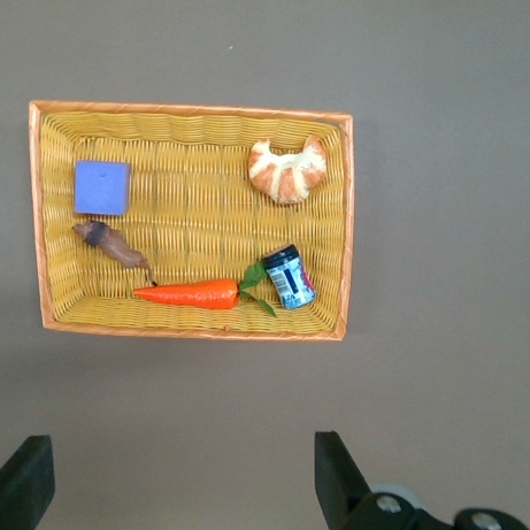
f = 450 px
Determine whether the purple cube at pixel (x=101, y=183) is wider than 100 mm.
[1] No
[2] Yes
[1]
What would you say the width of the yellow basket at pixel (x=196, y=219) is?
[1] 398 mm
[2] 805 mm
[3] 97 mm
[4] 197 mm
[1]
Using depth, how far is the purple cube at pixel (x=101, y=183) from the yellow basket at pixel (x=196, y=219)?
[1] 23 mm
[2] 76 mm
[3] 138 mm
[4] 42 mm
[3]
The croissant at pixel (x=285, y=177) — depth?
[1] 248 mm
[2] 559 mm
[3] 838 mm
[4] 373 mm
[2]
